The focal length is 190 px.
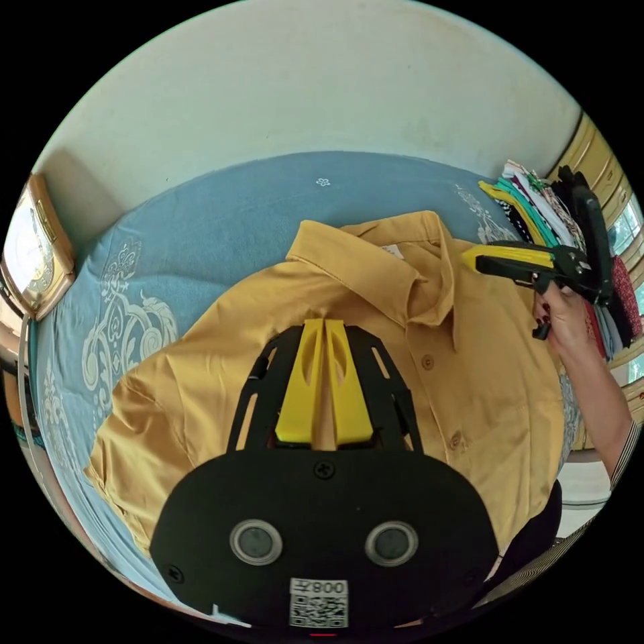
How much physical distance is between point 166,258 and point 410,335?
372mm

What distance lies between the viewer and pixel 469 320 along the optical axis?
229mm

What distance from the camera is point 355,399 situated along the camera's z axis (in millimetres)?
74

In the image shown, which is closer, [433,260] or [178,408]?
[178,408]

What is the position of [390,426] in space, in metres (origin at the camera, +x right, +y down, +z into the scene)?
(0.025, 0.037, 0.063)

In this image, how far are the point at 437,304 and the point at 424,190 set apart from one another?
0.31m

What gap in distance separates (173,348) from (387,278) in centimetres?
25.9

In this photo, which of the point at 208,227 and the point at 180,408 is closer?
the point at 180,408

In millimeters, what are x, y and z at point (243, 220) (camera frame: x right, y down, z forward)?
(-127, -168, 247)

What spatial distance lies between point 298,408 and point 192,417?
17.6cm

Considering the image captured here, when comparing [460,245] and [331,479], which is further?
[460,245]

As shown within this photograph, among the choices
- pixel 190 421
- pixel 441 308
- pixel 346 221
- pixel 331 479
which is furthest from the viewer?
pixel 346 221

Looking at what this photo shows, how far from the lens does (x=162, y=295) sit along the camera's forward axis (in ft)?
0.67

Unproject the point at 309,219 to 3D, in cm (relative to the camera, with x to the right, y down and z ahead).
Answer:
(-2.4, -16.6, 25.5)

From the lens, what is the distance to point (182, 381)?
17.0 cm

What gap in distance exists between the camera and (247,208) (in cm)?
25.4

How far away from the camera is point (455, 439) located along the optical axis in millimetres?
181

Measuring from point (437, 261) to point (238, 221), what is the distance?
1.001 ft

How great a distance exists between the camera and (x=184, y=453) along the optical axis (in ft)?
0.49

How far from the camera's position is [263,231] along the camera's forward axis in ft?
0.80

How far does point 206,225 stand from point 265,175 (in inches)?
6.12

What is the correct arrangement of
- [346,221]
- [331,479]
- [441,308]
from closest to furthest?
[331,479] → [441,308] → [346,221]

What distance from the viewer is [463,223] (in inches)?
12.19
